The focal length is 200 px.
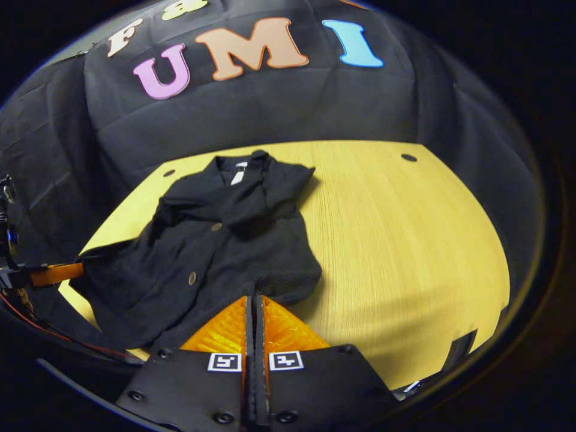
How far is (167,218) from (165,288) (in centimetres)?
16.9

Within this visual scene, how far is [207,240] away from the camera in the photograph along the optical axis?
0.309 m

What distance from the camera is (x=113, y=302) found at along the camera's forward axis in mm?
192

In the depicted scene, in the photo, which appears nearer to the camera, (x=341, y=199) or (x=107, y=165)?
(x=341, y=199)

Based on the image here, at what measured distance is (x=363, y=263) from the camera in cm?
27.5

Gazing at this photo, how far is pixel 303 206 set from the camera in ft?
1.308

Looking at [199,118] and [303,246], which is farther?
[199,118]

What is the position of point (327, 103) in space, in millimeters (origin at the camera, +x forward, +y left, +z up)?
(597, -164, 455)

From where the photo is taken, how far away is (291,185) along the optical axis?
386mm

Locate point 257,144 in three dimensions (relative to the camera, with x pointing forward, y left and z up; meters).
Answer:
(0.741, 0.108, 0.324)

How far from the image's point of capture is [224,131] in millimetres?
700

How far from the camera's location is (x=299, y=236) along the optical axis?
318 mm

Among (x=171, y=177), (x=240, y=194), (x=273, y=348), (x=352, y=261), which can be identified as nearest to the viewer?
(x=273, y=348)

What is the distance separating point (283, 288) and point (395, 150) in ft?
2.322

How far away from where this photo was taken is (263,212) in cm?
31.9

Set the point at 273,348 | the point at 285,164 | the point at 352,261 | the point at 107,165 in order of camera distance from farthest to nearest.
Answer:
the point at 107,165 → the point at 285,164 → the point at 352,261 → the point at 273,348

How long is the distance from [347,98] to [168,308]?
822 millimetres

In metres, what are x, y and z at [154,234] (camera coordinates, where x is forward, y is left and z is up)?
(0.320, 0.257, -0.035)

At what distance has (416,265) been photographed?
258mm

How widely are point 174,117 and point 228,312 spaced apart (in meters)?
0.871

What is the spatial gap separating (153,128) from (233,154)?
0.413 m

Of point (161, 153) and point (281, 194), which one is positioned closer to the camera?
point (281, 194)

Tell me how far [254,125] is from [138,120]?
1.731 feet
